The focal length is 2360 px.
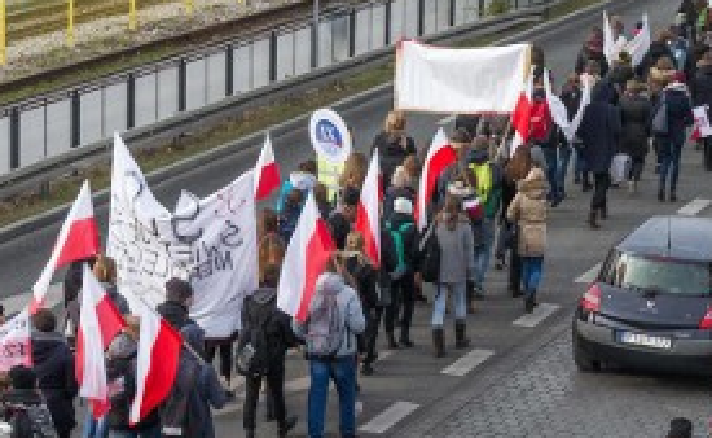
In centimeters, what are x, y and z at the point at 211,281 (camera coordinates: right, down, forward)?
(-120, 51, 1958)

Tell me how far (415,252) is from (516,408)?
2068mm

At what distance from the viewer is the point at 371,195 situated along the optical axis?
21.1 meters

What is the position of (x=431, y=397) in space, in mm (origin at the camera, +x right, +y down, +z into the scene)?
(665, 1580, 20926)

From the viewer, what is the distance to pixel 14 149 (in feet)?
91.6

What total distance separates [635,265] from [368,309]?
7.94ft

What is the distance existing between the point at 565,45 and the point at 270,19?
591 cm

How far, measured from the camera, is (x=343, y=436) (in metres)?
19.3

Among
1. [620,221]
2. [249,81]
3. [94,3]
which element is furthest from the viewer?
[94,3]

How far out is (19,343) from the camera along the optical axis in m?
17.2

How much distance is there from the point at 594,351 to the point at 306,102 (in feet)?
46.3

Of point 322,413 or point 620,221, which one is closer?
point 322,413

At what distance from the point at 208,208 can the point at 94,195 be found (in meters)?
8.94

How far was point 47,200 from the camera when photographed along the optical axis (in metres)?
28.1

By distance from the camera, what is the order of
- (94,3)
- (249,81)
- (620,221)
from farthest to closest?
1. (94,3)
2. (249,81)
3. (620,221)

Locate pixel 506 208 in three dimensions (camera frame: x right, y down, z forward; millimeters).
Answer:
(1559, -107, 24492)

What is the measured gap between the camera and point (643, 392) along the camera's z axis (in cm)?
2118

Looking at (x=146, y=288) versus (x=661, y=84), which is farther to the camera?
(x=661, y=84)

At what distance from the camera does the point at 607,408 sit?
20644mm

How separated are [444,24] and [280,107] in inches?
276

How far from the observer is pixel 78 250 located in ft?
65.5

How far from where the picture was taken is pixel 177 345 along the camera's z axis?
1679 cm
